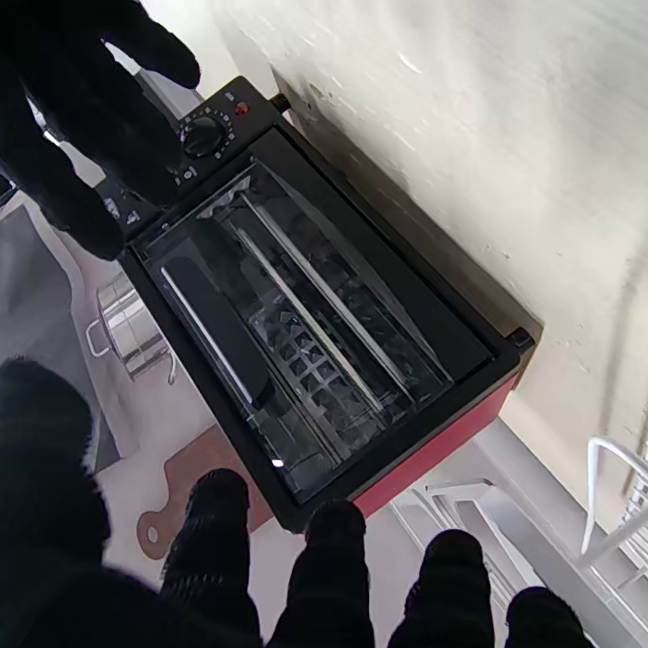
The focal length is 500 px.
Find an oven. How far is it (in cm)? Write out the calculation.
Location: (347, 362)
Endpoints: (208, 402), (384, 220)
Size in pixels = √((384 − 208)² + (402 − 220)²) = 253 px
Actual size ≈ 17.0 cm
Distance from the camera = focal length × actual size / size in pixels = 500 × 17.0 / 253 = 33.6 cm
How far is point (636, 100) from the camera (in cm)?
14.9
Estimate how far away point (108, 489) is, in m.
0.692
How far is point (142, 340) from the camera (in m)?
0.762
